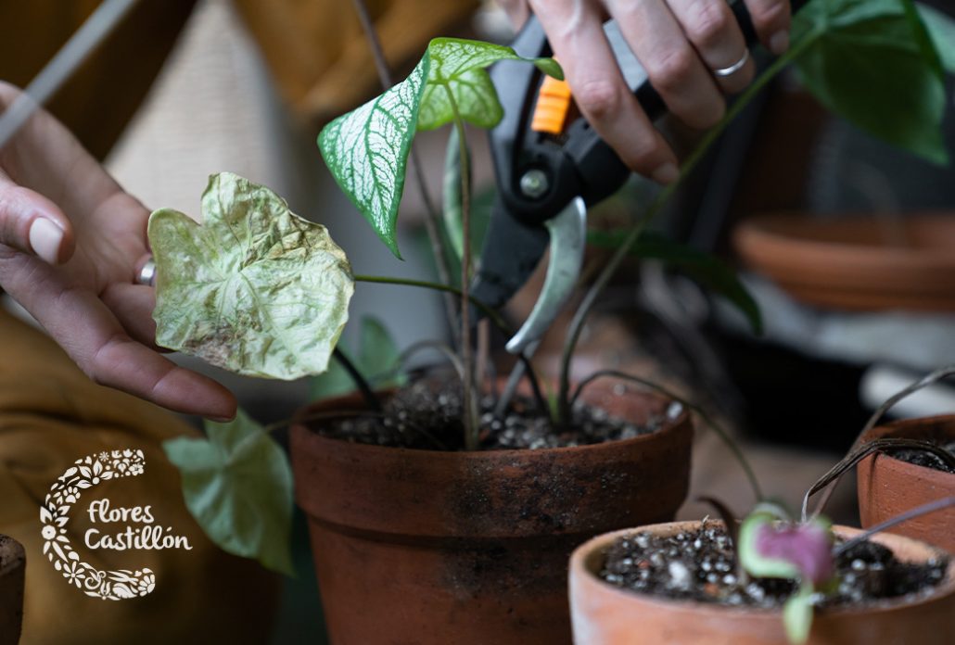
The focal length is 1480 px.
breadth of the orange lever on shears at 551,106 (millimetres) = 12
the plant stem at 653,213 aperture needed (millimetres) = 4
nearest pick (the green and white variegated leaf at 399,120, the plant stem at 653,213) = green and white variegated leaf
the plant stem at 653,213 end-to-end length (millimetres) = 177
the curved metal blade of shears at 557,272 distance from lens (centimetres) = 53.3
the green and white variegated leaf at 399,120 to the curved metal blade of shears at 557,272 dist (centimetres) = 11.7
